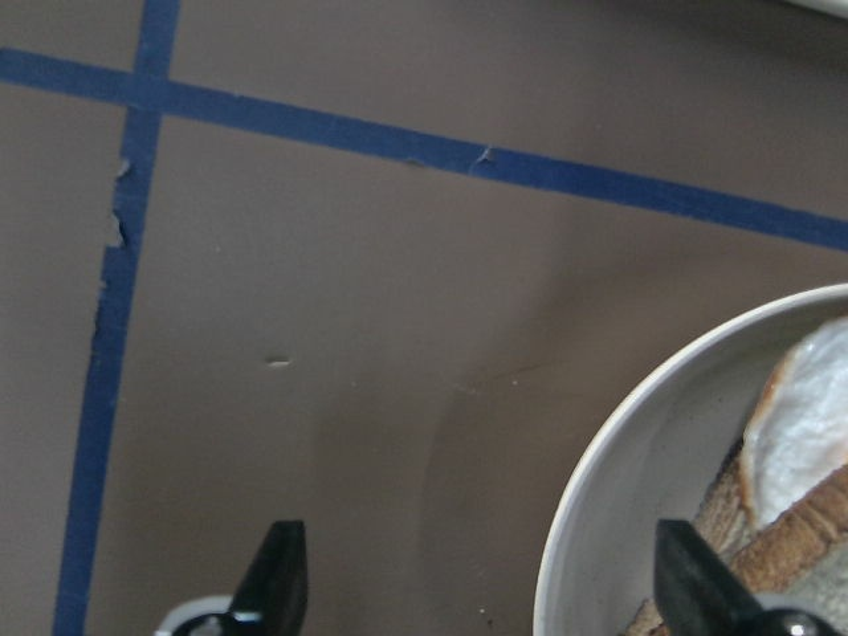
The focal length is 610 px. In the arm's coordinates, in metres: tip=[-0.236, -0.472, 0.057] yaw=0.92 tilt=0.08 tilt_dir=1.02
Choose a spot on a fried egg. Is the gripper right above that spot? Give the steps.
Fried egg: at (796, 431)
Where the gripper would land: (456, 483)
Error right in the image ≈ 0.098 m
Error up in the image ≈ 0.021 m
Image right, in the arm's axes = (cos(yaw), sin(yaw)) = (cos(0.92), sin(0.92)) = (0.606, 0.796)
Image up, in the arm's axes = (-sin(yaw), cos(yaw)) = (-0.796, 0.606)
Move = error right × image right + error up × image up = 0.098 × (0.606, 0.796) + 0.021 × (-0.796, 0.606) = (0.043, 0.091) m
New position = tip + move = (-0.236, -0.472) + (0.043, 0.091) = (-0.193, -0.381) m
Length of the move = √(0.043² + 0.091²) = 0.101 m
Lined up (within 0.02 m)? 0.101 ≥ 0.02, so no
